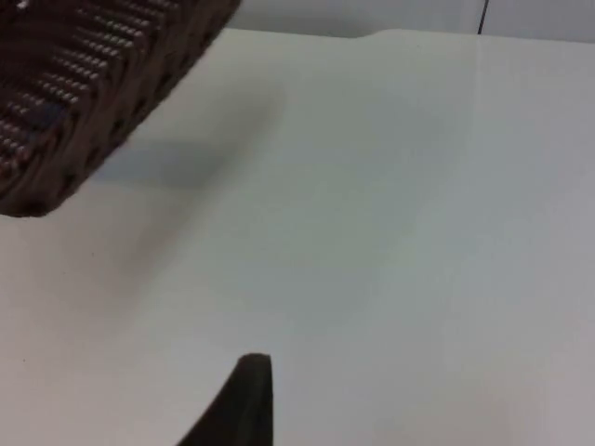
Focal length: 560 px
the spot at (435,103) compared to the spot at (155,271), nearer: the spot at (155,271)
Distance (the spot at (435,103), the spot at (398,261)): 22.9 cm
estimated depth of the spot at (398,261): 48.0 cm
the spot at (24,376) camera range: 42.0 cm
the spot at (155,271) / the spot at (121,407) distance: 12.0 cm
distance from the spot at (469,182) to the spot at (271,230): 19.6 cm
lens-to-spot at (469,182) distance: 54.1 cm
